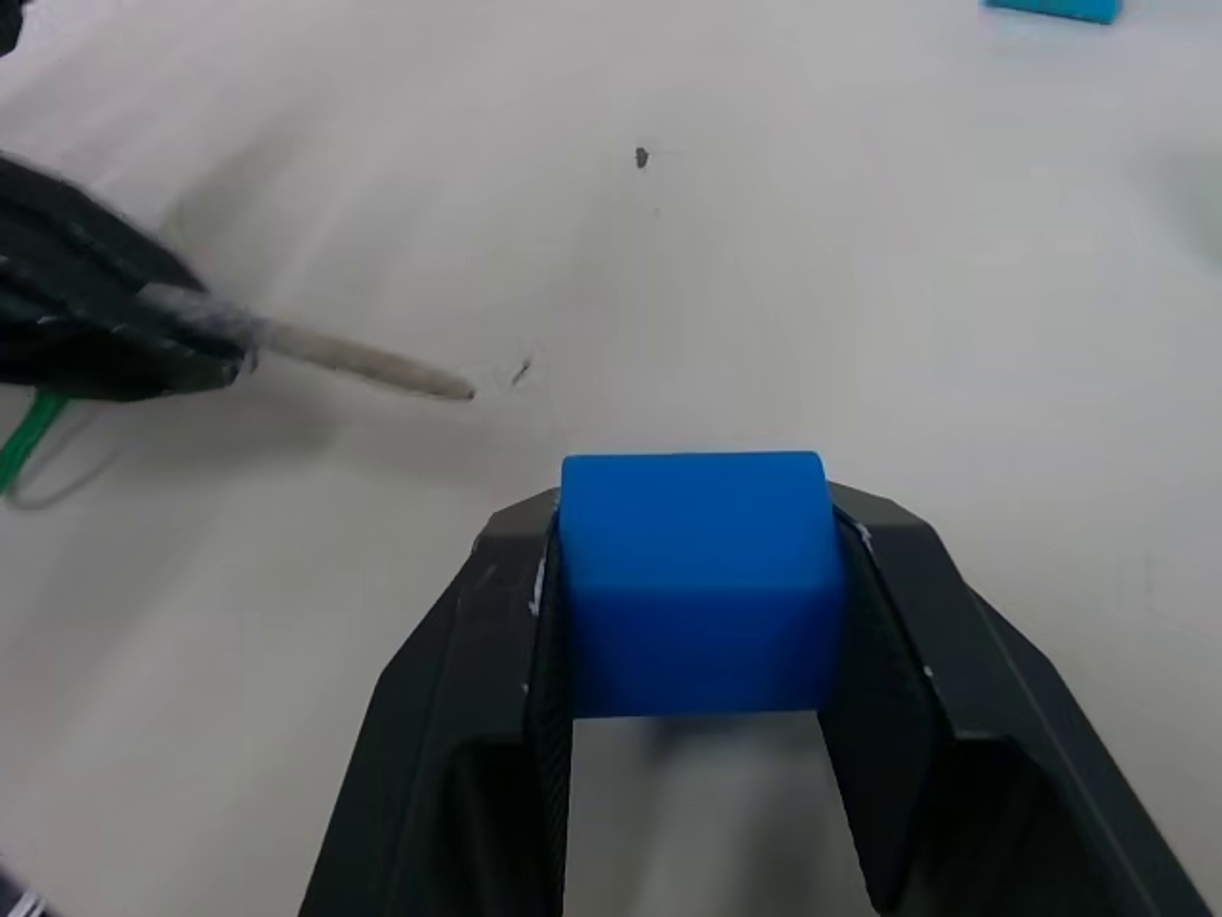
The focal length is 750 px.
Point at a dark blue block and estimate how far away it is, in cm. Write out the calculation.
Position in the image: (701, 558)
Endpoints: (565, 587), (842, 579)
Span in pixels = √((842 - 565)² + (587 - 579)²) = 277 px
Actual span ≈ 2.8 cm
Depth = focal length · actual span / span in pixels = 750 · 2.8 / 277 = 7.6 cm
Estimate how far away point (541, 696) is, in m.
0.064
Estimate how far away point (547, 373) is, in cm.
13.1
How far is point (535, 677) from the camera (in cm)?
6.3
